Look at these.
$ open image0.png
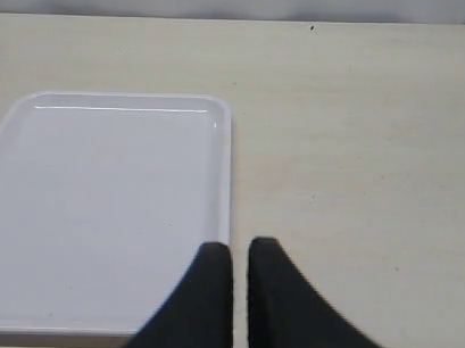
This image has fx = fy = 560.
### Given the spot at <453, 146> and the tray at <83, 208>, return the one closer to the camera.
tray at <83, 208>

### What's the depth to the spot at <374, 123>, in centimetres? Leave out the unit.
52.0

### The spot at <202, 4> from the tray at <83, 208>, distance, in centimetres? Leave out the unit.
37.4

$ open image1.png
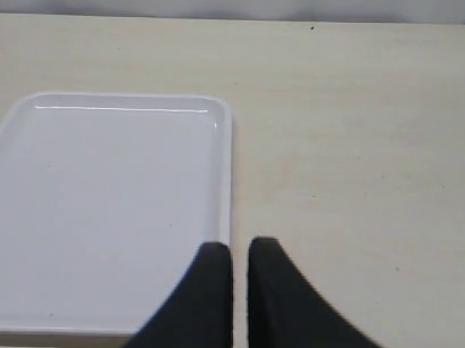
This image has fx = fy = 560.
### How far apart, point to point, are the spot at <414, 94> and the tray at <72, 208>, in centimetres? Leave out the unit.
35.2

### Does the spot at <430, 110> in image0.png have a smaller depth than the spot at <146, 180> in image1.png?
no

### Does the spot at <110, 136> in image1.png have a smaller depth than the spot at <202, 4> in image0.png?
yes

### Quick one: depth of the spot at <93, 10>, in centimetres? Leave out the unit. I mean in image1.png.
70.1

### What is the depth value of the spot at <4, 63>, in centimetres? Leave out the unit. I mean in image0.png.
59.0

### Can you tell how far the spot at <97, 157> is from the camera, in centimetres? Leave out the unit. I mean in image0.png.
46.1

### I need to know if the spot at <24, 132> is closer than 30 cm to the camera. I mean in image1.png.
no

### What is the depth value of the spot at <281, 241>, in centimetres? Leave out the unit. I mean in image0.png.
39.5

